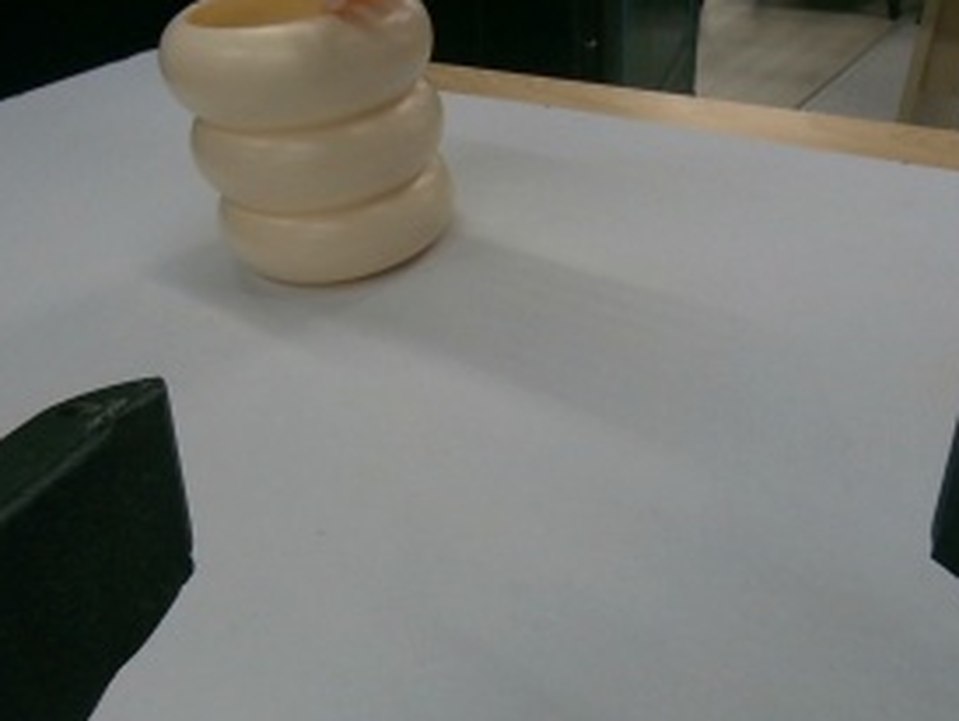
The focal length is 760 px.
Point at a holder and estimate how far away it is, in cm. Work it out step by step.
Location: (309, 141)
Edge pixels: (195, 147), (442, 125)
Span in pixels = √((442 - 195)² + (147 - 125)²) = 248 px
True span ≈ 9.5 cm
Depth = focal length × true span / span in pixels = 760 × 9.5 / 248 = 29.1 cm
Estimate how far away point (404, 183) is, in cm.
30.2
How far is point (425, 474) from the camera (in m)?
0.23
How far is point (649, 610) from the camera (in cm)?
18.4
